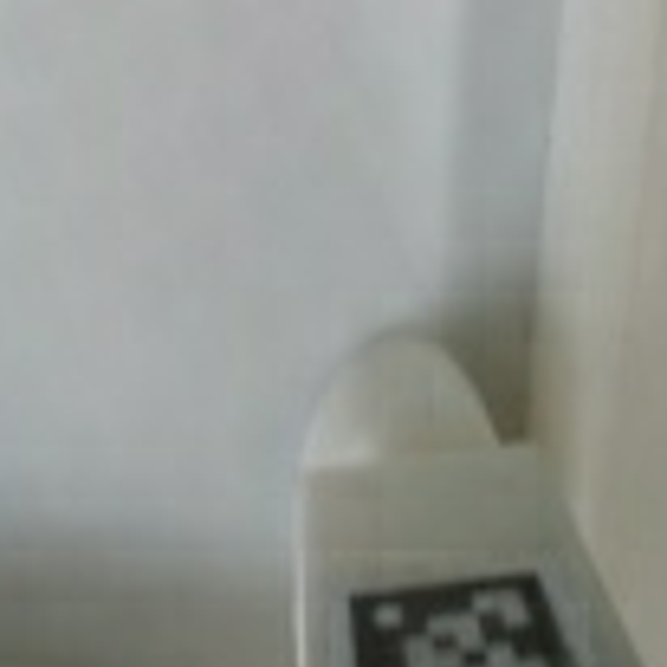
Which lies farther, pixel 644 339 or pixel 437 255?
pixel 437 255

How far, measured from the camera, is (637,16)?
127 mm

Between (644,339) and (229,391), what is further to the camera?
(229,391)

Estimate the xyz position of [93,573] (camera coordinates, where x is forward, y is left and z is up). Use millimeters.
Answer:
(161, 36, -21)

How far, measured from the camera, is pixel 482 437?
0.152 meters

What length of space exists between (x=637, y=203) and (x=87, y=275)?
0.079 metres

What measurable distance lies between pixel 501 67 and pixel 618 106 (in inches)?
1.07

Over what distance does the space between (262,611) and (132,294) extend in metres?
0.034

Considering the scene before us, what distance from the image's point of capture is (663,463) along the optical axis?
134mm

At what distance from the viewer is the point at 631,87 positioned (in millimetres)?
128

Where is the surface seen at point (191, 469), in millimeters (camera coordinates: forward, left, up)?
(159, 22, -12)

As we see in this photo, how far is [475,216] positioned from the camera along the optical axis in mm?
156

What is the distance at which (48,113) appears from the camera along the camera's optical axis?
15.2 cm

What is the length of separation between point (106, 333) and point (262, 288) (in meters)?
0.023

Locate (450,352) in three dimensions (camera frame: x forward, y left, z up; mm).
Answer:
(158, -18, -2)

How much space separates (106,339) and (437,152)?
0.052m

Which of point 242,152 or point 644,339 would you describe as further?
point 242,152

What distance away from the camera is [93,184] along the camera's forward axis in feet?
0.504

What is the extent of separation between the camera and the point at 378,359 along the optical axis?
0.513 feet

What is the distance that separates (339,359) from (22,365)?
46 millimetres

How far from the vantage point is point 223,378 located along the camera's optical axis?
0.518 feet
